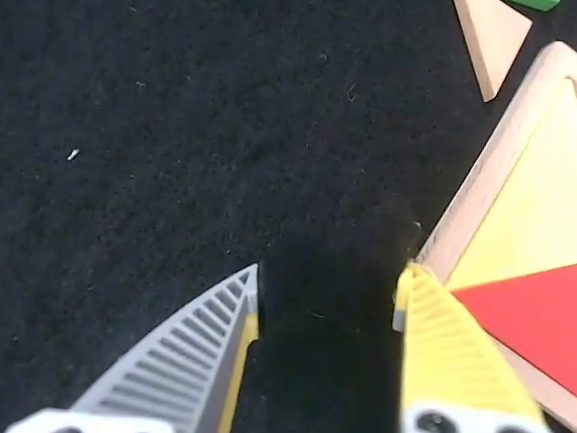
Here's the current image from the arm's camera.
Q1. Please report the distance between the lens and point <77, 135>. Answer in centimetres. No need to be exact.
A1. 15 centimetres

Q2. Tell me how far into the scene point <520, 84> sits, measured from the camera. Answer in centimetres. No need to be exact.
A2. 18 centimetres

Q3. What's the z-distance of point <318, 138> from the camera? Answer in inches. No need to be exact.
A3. 6 inches

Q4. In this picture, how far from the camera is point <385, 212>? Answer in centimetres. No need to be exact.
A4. 16 centimetres

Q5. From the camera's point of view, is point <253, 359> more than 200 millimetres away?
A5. no

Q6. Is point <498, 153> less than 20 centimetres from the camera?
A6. yes

